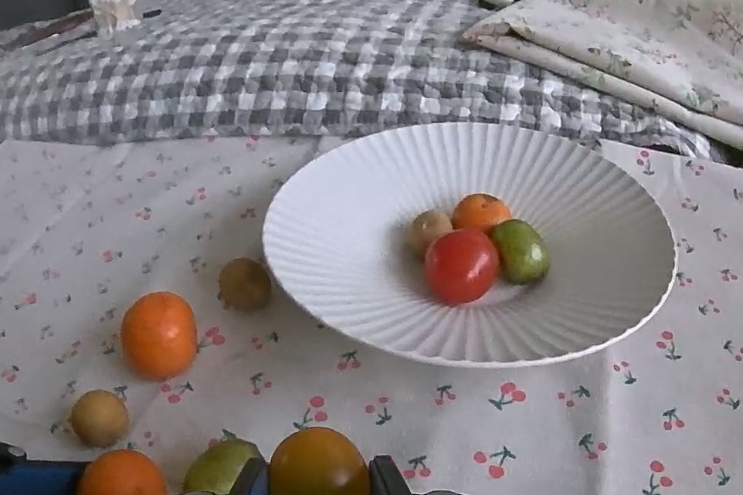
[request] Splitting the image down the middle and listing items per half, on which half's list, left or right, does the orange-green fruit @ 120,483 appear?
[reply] left
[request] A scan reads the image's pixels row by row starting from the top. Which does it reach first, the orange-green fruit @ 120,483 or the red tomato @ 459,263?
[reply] the red tomato
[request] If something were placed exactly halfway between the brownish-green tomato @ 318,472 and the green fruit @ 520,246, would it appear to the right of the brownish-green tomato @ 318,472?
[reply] yes
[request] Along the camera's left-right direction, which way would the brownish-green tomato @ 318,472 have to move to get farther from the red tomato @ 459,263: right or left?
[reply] left
